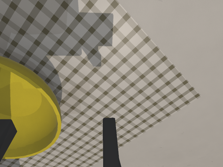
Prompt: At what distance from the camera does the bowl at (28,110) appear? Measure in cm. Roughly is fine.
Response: About 17 centimetres

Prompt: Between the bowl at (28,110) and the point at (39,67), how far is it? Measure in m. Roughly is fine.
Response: About 0.06 metres

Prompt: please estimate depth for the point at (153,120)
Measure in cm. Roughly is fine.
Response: About 19 centimetres

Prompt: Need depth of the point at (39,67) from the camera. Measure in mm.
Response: About 143 millimetres

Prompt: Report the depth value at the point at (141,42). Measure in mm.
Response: About 135 millimetres

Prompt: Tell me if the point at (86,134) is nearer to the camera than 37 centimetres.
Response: Yes

